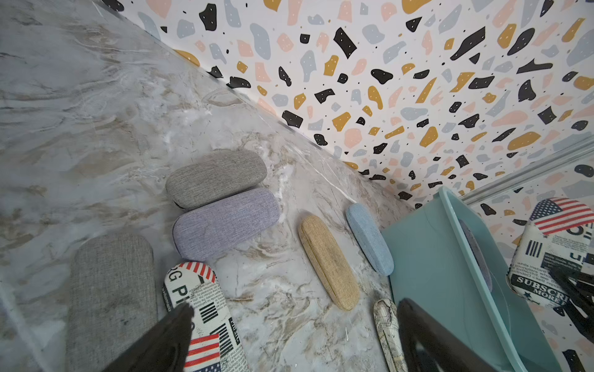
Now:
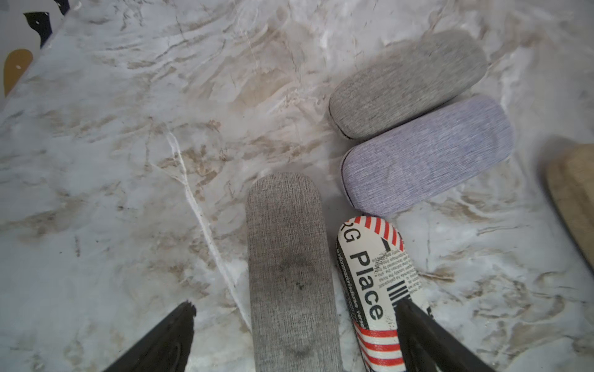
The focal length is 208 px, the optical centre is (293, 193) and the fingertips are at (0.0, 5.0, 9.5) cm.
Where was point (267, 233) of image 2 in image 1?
[94, 283]
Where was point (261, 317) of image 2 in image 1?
[78, 359]
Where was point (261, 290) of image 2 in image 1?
[81, 335]
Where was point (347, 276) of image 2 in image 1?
[168, 305]
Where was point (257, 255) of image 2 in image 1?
[80, 304]
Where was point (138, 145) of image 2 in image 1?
out of view
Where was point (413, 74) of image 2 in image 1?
[224, 172]
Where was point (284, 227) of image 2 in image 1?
[113, 276]
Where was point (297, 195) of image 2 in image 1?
[129, 250]
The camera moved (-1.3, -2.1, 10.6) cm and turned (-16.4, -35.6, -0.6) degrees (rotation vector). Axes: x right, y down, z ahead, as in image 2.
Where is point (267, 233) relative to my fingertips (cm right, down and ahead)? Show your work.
In image 1: (94, 283)
Lens distortion: small, but non-square pixels can throw off triangulation
Estimated depth: about 15.2 cm
Right of the camera: about -1.9 cm
Down from the camera: about 2.7 cm
From the fingertips = (right, down, depth) - fingertips = (-1.9, 2.7, 15.2) - (0.0, 5.0, 9.5) = (-1.9, -2.3, 5.7) cm
Between the fingers? no
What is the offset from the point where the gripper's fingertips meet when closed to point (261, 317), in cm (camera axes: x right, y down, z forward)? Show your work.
In image 1: (78, 359)
Lens distortion: small
Without the rotation = (78, 359) rotated by (16.4, 35.6, 0.6) degrees = (266, 247)
Shift in y = 247 - 317 = -70 px
Pixels from centre = 247 - 193 = 54 px
Depth = (focal length * move down - pixels from centre * move ahead) / shift = (208 * (-2.1) - 54 * 10.6) / (-70) = (-436.8 - 572.4) / (-70) = -1009.2 / (-70) = 14.4 cm
Right of the camera: about -2.2 cm
Down from the camera: about 8.0 cm
From the fingertips = (right, down, depth) - fingertips = (-2.2, 8.0, 14.4) - (0.0, 5.0, 9.5) = (-2.2, 3.0, 4.9) cm
Between the fingers? no
